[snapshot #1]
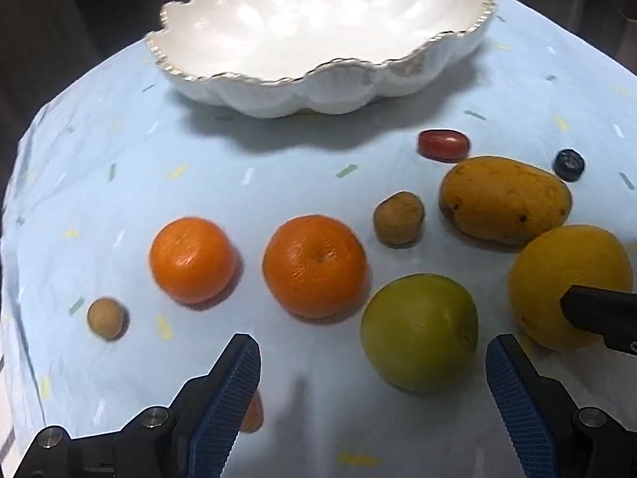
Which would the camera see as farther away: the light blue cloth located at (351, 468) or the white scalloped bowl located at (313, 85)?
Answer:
the white scalloped bowl
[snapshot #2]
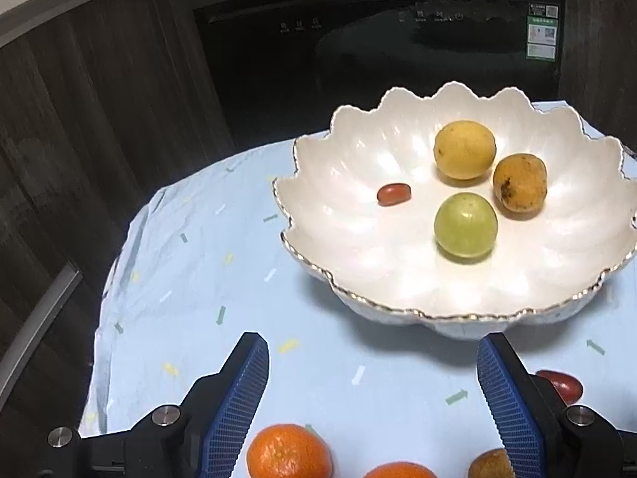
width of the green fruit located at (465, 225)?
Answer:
4.6 centimetres
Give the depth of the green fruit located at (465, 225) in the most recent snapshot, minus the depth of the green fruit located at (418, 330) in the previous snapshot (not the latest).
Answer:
13.1 centimetres
